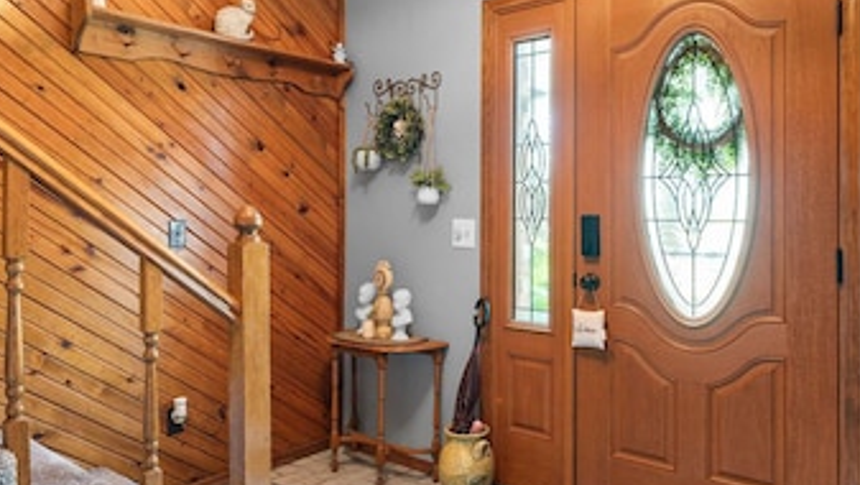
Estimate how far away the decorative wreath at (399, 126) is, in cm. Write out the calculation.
Endpoints: (401, 96), (401, 164)
True span ≈ 34.3 cm
Span in the image = 164 - 96 = 68 px
Focal length ≈ 680 px
Distance = focal length * true span / span in the image = 680 * 34.3 / 68 = 343.0 cm
